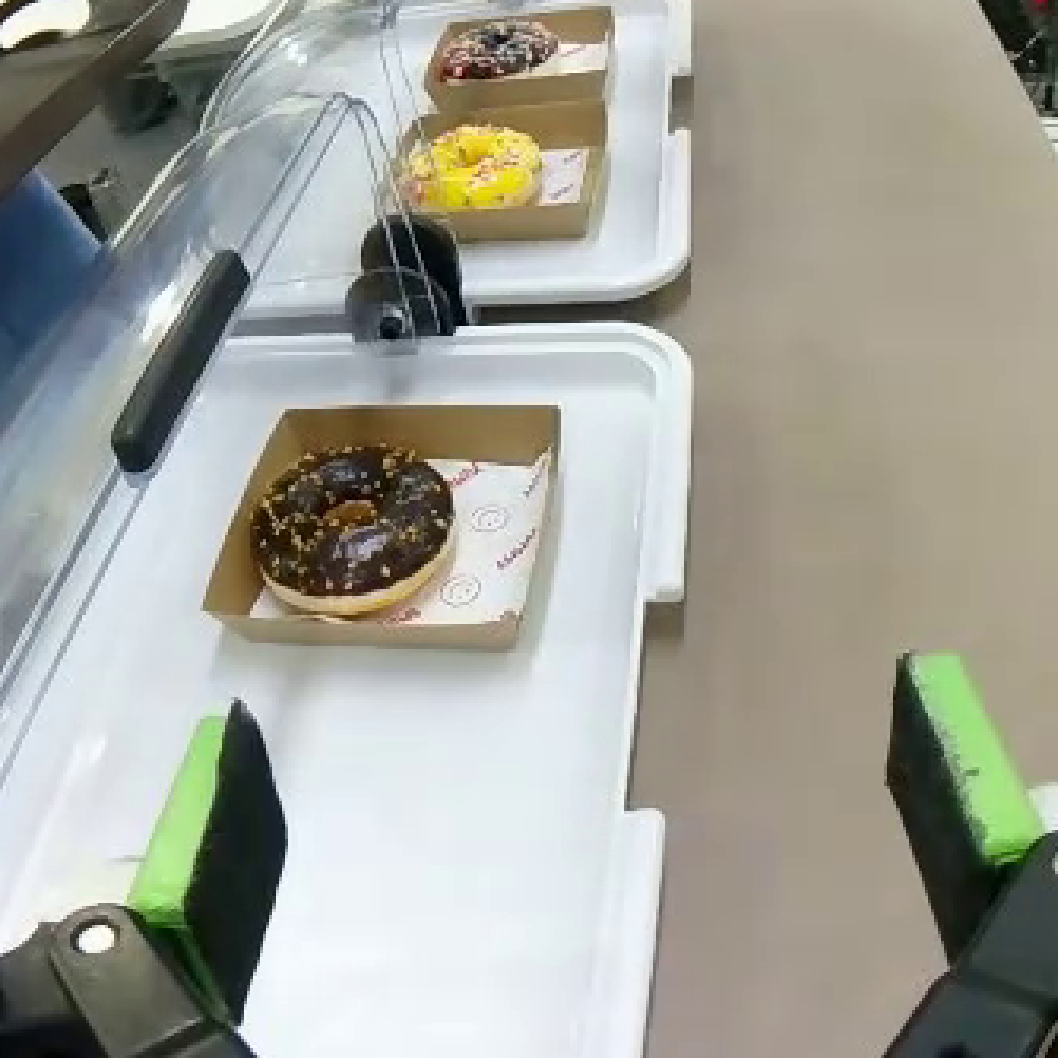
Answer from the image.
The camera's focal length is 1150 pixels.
To pick up the donut at (356, 530), how wide is it across? Answer in cm. Tell me briefly. -> Something like 9.3 cm.
Which one is deeper in the image, the donut at (356, 530) or the white tray at (460, 942)? Answer in a sentence. -> My answer is the donut.
